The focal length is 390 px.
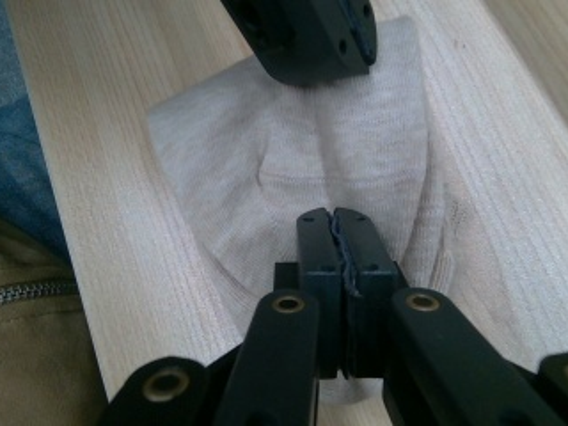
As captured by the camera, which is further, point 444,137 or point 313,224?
point 444,137

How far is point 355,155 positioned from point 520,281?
2.46 inches

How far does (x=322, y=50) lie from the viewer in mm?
104

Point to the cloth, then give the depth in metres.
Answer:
(313, 144), 0.120 metres

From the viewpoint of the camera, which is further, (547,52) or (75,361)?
(75,361)

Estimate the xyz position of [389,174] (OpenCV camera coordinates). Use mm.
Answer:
(31, -11, 111)

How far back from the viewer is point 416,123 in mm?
127

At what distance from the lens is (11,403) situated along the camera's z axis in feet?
0.488

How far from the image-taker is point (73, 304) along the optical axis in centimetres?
18.6

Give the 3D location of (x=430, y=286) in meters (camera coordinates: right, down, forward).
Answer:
(0.044, 0.022, 0.114)

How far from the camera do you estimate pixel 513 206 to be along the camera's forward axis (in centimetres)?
11.8

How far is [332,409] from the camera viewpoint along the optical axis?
10.1 centimetres

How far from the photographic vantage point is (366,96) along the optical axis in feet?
0.428

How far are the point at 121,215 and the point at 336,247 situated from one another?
0.090m

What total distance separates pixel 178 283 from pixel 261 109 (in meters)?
0.065

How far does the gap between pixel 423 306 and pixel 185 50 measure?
130 mm

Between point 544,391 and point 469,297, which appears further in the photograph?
point 469,297

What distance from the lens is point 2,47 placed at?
0.988m
